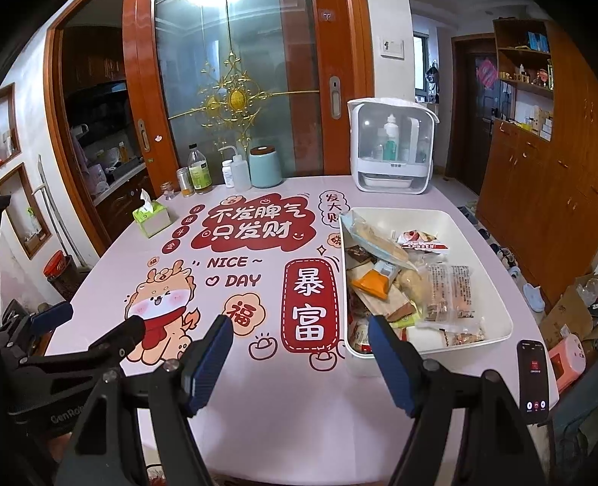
In terms of distance from the camera, by what margin does point (221, 234) exceed point (121, 338)? A rough figure will do. -> 0.49 m
What's the depth of point (148, 362) in this frame? A rough figure will do. -> 0.29 m
Which is nearer to us in this shot, point (101, 244) or point (435, 84)? -> Point (101, 244)
If I'm looking through this camera, how far away is point (231, 358)? A rough figure will do. -> 0.31 m
Where along the depth axis is point (373, 300), counting from the camera? A rough figure will do. -> 0.33 m
